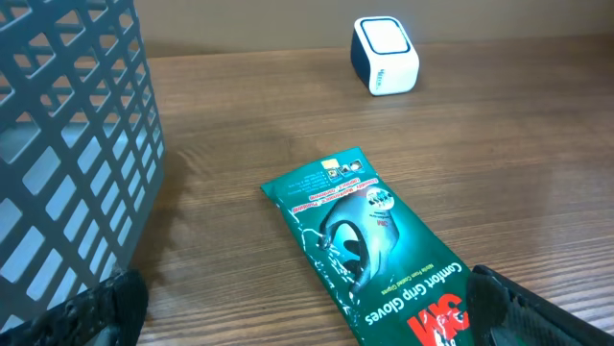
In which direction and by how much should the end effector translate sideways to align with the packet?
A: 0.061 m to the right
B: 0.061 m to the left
A
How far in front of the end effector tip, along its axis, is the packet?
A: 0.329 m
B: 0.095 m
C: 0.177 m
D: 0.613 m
C
